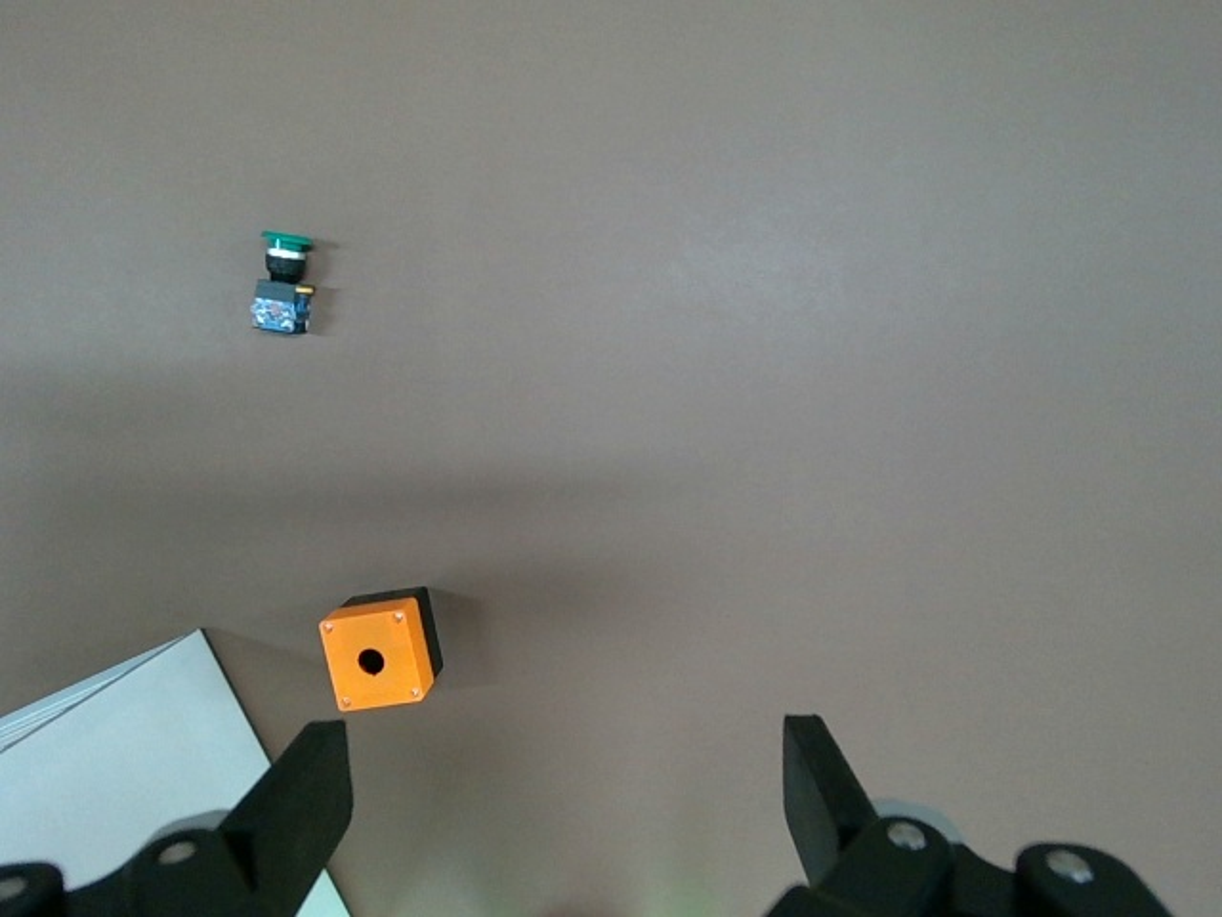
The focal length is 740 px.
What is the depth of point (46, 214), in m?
0.612
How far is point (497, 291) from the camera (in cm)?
60.5
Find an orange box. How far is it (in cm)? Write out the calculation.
Pixel: (379, 640)
Endpoints: (370, 595), (393, 704)
Span in the image = sqrt((393 - 370)**2 + (704 - 595)**2) = 111 px
True span ~ 8.9 cm
Depth = focal length * true span / span in the image = 740 * 8.9 / 111 = 59.3 cm
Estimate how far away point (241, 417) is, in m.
0.630
